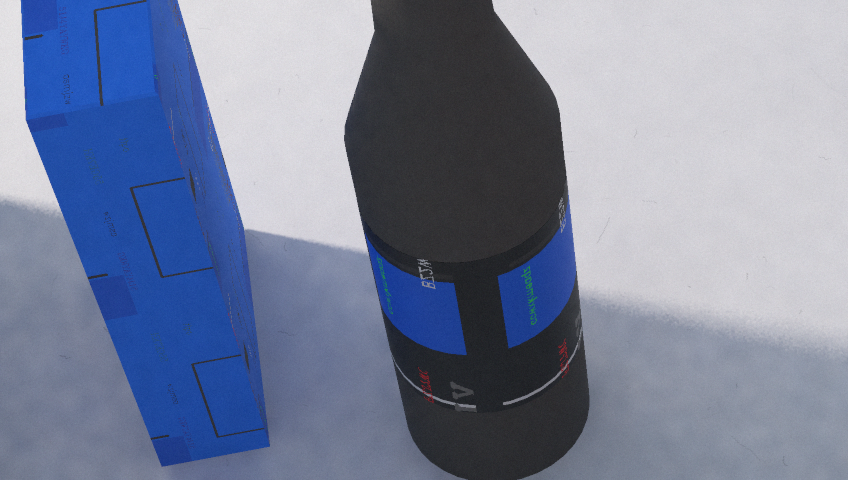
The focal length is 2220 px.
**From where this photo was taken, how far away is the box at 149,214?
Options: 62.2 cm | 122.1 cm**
62.2 cm

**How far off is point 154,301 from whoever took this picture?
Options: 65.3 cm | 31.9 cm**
65.3 cm

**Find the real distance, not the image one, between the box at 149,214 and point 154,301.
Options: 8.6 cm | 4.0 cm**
4.0 cm

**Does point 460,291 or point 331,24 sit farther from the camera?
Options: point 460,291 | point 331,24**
point 331,24

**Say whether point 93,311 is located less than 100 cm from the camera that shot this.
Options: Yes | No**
Yes

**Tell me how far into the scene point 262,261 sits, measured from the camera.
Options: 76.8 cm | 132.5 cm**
76.8 cm

